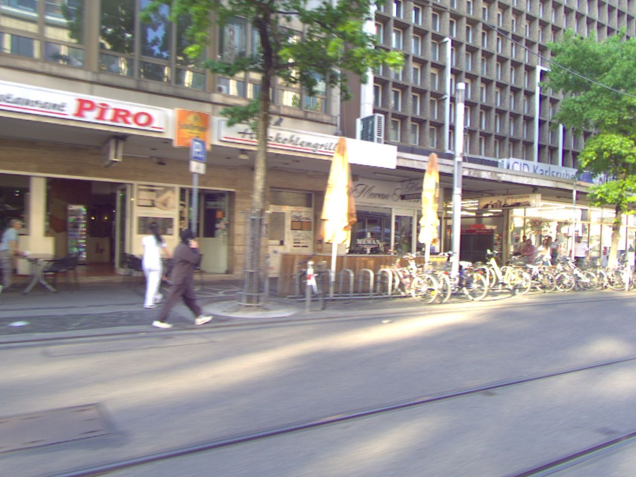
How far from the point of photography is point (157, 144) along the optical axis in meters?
10.7

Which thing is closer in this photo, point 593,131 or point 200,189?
point 200,189

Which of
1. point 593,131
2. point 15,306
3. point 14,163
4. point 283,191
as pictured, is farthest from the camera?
point 593,131

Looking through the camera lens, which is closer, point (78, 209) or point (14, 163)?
point (14, 163)

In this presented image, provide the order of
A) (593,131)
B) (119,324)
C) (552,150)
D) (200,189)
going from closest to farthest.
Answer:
1. (119,324)
2. (200,189)
3. (593,131)
4. (552,150)

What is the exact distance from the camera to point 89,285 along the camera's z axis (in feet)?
36.2

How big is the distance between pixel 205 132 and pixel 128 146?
92.2 inches

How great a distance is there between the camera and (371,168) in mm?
14974

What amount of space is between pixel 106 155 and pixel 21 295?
3257mm

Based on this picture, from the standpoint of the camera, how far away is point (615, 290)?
50.6 feet

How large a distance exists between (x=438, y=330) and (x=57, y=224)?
1381 centimetres

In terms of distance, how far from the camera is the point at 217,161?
1324 centimetres

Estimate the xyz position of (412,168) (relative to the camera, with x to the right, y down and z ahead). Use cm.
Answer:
(283, -201, 1467)

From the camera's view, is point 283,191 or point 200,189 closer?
point 200,189

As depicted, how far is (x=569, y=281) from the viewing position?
15.5m

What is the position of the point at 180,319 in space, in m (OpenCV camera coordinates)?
(-2.26, 1.27, 7.68)

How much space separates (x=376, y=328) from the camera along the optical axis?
7904 millimetres

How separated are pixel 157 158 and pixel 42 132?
2.86 meters

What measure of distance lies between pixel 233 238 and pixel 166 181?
2.44 m

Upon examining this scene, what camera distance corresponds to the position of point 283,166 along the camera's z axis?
14.5 m

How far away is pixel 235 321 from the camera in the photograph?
26.1 feet

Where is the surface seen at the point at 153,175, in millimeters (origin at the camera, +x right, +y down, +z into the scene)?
(-4302, -1583, 12279)

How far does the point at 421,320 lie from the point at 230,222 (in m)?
6.82
